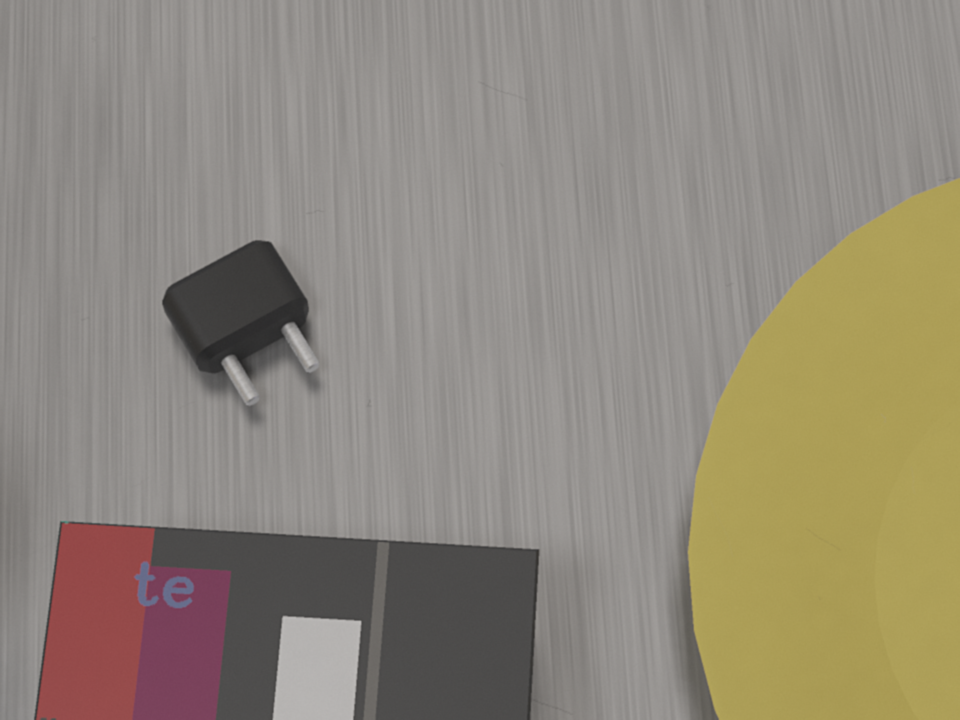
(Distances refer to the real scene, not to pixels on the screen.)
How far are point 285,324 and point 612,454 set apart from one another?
9.8 centimetres

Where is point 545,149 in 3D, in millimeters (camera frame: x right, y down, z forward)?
(19, -61, 689)

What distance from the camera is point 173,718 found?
0.556 metres

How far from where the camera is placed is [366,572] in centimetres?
56.9

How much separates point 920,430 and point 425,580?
0.163 metres

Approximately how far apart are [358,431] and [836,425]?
0.433 ft

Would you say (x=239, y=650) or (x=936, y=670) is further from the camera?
(x=936, y=670)

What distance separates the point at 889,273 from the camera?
2.147 feet

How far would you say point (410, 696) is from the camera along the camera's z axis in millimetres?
558

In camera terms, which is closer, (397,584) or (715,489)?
(397,584)

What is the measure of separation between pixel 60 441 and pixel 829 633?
0.713 ft

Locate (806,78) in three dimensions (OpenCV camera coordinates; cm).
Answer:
(9.6, -8.3, 69.8)

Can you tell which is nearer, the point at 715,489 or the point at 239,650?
the point at 239,650

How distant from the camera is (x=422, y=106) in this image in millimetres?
694

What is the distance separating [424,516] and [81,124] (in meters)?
0.157

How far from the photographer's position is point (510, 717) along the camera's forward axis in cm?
55.6

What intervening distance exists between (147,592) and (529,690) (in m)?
0.095

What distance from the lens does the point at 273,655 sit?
0.562 meters

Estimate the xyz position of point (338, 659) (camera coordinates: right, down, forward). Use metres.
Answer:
(-0.034, 0.071, 0.561)

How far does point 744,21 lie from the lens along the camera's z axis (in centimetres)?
70.5

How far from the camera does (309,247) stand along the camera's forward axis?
678mm
